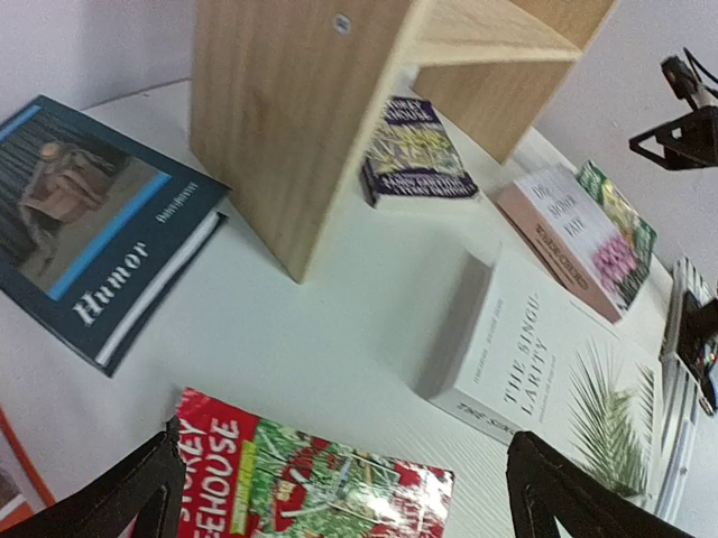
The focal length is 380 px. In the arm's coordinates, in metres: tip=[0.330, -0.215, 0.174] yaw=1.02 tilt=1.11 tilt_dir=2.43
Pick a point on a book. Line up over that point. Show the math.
Book: at (108, 219)
Spot straight below the gripper: (276, 486)
Gap right in the picture ≈ -0.153 m
Gap up in the picture ≈ 0.164 m
Picture right, in the arm's axes = (cos(yaw), sin(yaw)) = (cos(1.02), sin(1.02)) = (0.523, 0.852)
Picture up, in the arm's axes = (-sin(yaw), cos(yaw)) = (-0.852, 0.523)
Move = gap right × picture right + gap up × picture up = -0.153 × (0.523, 0.852) + 0.164 × (-0.852, 0.523) = (-0.220, -0.045) m
New position = tip + move = (0.330, -0.215) + (-0.220, -0.045) = (0.110, -0.260) m
Distance to move = √((-0.220)² + (-0.045)²) = 0.225 m
Already lined up (within 0.02 m)? 0.225 ≥ 0.02, so no
